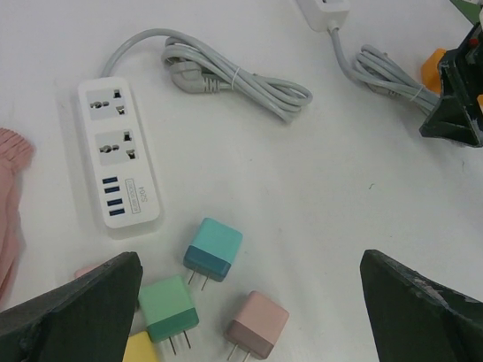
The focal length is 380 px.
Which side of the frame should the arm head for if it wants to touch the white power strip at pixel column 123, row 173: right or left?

left

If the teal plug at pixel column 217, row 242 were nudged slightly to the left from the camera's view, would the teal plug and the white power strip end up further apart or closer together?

closer together

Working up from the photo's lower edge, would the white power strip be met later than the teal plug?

yes

